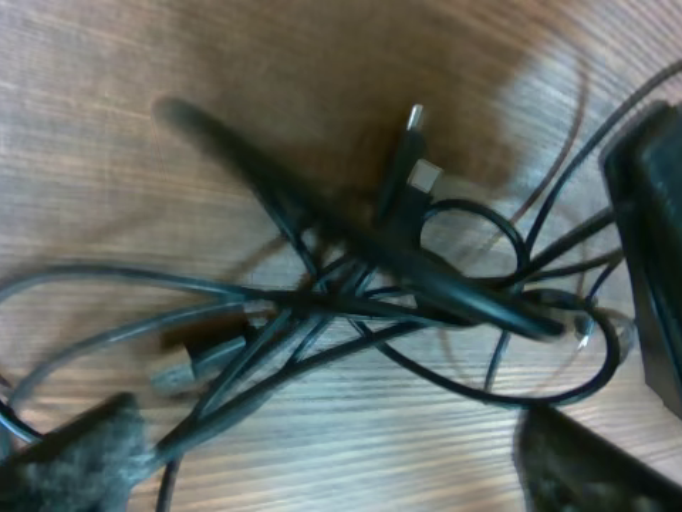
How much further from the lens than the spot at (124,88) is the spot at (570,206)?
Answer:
92 millimetres
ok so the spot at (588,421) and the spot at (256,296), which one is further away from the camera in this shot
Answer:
the spot at (588,421)
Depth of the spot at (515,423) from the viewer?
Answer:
273 millimetres
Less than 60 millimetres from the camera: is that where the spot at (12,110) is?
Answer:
nope
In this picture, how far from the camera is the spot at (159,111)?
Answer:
107 millimetres
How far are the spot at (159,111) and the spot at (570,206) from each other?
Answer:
164 millimetres
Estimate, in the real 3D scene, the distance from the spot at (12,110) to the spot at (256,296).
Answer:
78 millimetres
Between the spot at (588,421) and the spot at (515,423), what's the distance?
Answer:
90 millimetres
